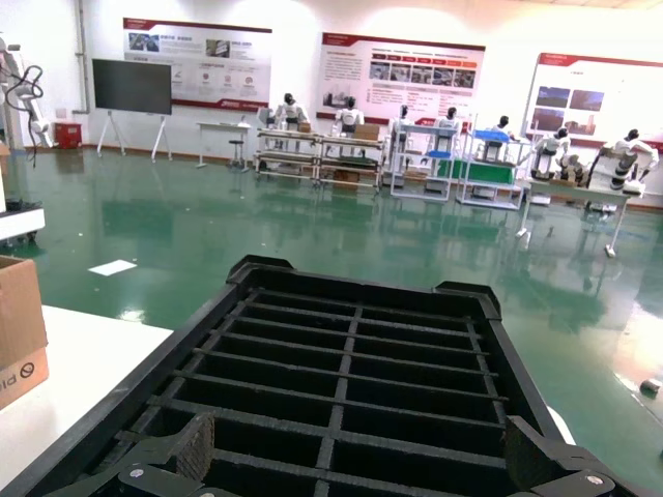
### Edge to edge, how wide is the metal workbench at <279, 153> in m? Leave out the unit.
0.970

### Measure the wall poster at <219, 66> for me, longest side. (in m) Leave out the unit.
2.277

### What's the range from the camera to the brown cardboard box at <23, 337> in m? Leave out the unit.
0.480

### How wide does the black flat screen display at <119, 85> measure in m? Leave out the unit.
0.697

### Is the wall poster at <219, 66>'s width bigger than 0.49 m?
yes

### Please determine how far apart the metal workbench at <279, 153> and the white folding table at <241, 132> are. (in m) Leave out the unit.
0.805

